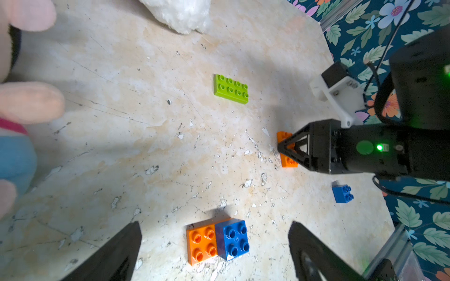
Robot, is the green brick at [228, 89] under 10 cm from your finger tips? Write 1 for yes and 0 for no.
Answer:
0
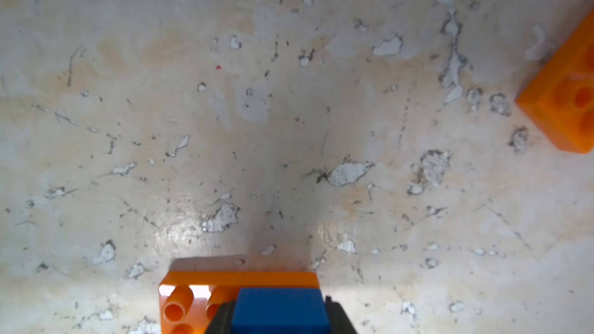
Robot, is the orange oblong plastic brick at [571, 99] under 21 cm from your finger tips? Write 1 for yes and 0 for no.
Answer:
1
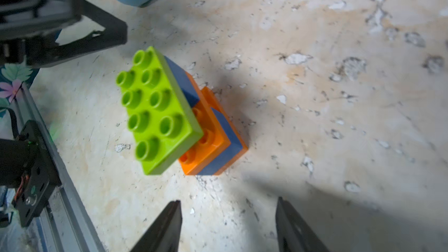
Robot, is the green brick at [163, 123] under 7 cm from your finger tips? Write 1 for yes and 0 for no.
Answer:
1
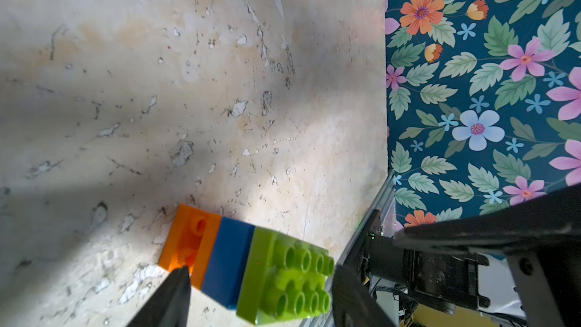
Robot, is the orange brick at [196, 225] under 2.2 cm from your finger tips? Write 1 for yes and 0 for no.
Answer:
0
